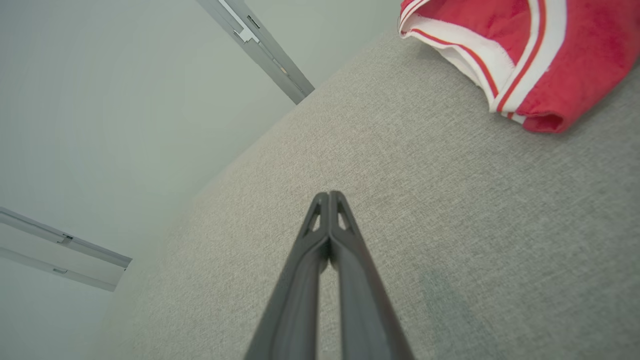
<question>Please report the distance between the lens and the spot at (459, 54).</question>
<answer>19.9 cm.</answer>
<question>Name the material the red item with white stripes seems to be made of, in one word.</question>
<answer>fabric</answer>
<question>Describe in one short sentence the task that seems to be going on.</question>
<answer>The gripper seems to be about to handle a red and white garment, perhaps to pick it up or fold it.</answer>
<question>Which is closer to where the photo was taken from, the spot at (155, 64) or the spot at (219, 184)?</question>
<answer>The spot at (219, 184).</answer>
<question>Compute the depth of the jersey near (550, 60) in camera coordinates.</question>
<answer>13.6 cm.</answer>
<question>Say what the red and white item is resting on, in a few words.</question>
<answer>a grey textured surface</answer>
